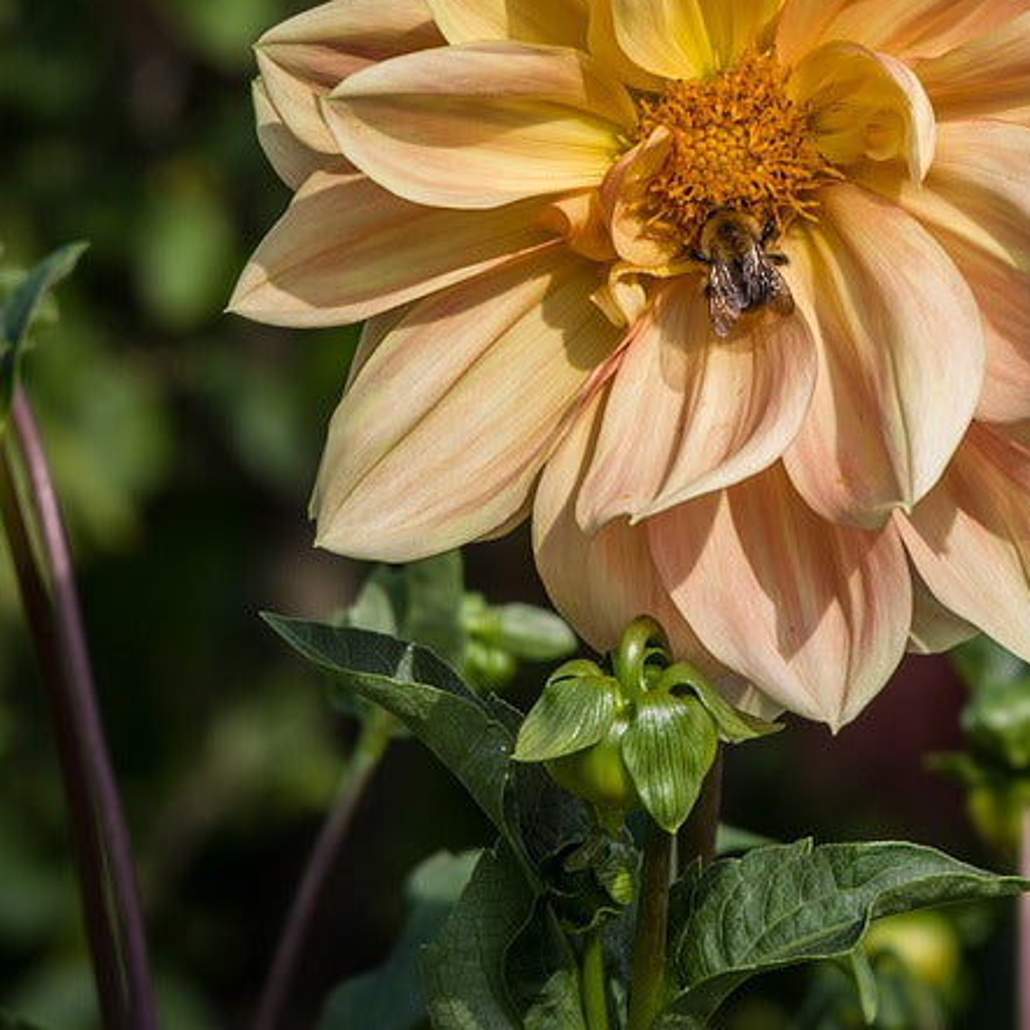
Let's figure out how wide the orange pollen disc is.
About 22 mm
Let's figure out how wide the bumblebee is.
About 9 mm
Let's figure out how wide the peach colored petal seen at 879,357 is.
About 18 mm
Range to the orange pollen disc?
About 414 mm
